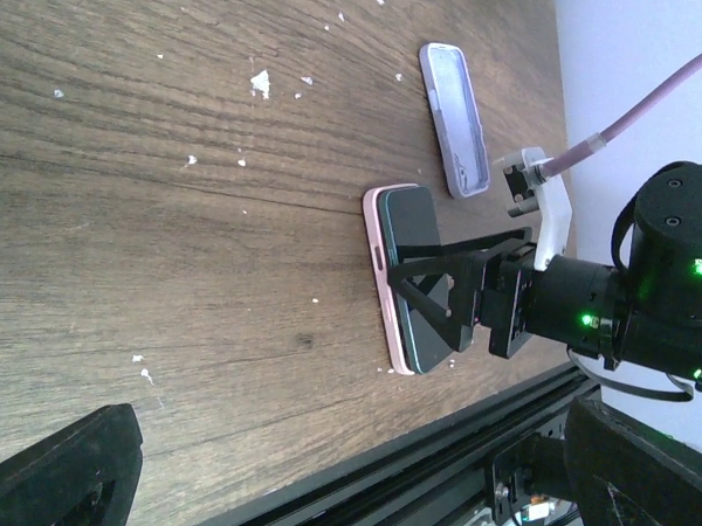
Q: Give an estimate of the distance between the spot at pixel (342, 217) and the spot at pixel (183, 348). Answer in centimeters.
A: Approximately 15.1cm
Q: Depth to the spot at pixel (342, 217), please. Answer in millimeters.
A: Approximately 340mm
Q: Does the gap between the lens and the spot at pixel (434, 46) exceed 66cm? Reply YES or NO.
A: NO
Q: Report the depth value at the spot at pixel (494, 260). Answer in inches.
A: Approximately 11.3in
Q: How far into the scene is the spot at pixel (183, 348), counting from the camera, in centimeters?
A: Approximately 24.1cm
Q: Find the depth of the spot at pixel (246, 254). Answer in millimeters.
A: Approximately 276mm
